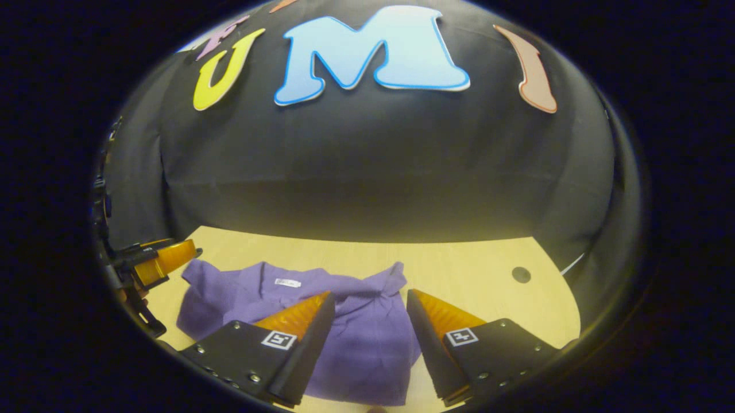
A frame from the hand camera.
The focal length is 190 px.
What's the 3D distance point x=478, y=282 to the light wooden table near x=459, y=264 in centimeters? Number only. 6.5
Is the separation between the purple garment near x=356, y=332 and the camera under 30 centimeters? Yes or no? Yes.
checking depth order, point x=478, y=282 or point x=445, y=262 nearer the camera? point x=478, y=282
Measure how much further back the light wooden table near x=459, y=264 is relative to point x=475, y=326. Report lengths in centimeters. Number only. 27.2
